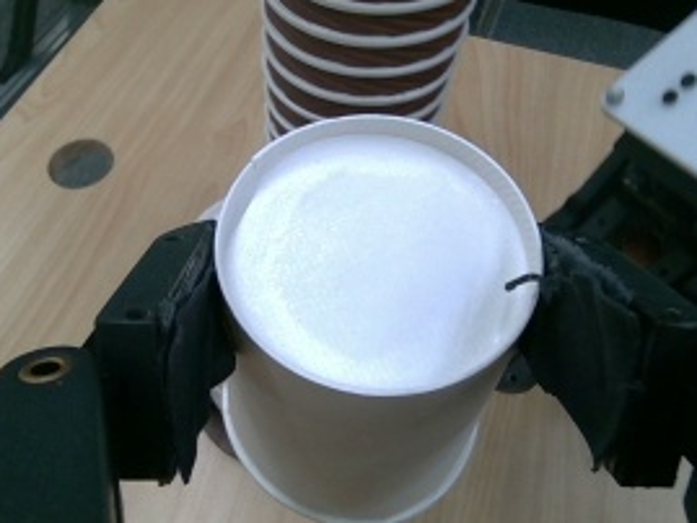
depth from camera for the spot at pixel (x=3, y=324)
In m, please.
0.348
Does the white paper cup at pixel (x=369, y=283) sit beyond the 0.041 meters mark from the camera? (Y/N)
Y
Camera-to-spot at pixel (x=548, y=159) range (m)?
0.447
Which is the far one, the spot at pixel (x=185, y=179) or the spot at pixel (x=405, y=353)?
spot at pixel (x=185, y=179)
